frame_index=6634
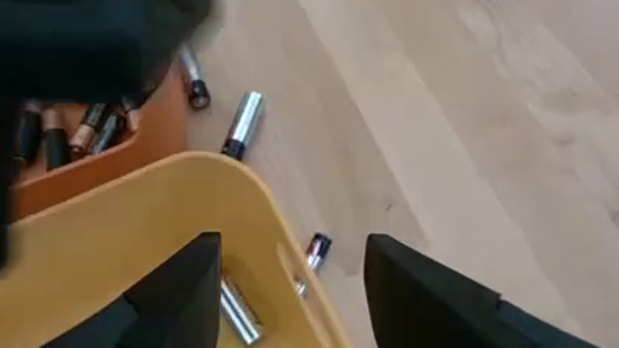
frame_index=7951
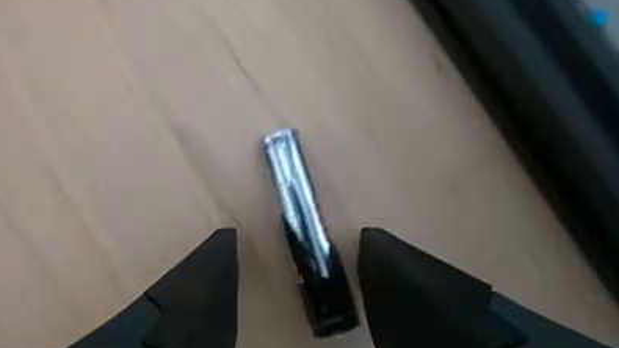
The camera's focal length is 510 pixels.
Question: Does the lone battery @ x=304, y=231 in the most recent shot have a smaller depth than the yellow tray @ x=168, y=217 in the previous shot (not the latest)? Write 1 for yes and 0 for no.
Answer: 1

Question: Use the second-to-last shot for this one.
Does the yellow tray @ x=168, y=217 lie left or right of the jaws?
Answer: left

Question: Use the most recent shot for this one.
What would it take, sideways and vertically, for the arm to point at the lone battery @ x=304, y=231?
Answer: right 1 mm, up 5 mm

